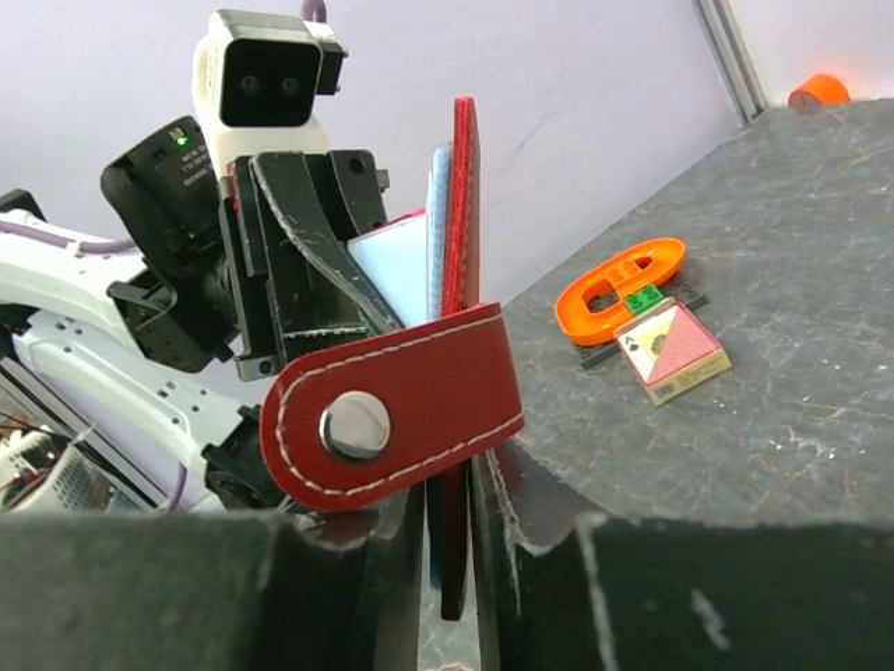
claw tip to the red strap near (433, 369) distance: 0.061m
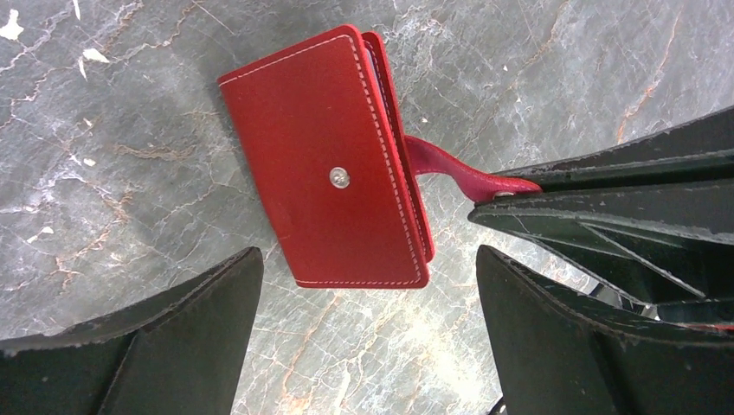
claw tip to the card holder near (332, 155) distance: 0.043m
